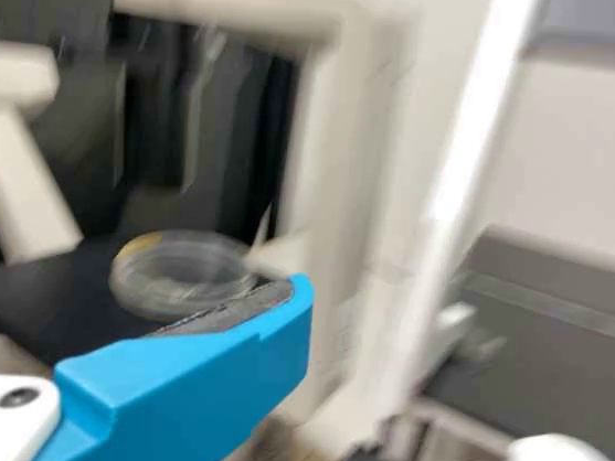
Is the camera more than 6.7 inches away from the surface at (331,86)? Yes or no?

Yes.

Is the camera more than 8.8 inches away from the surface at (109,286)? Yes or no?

Yes.

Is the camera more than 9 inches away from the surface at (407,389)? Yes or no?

Yes.

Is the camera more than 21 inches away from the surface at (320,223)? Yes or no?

No.

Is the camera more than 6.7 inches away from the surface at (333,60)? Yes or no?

Yes.

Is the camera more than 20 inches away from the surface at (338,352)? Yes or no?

No.

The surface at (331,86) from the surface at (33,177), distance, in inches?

14.7 inches.

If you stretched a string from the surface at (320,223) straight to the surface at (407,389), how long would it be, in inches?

4.9 inches.

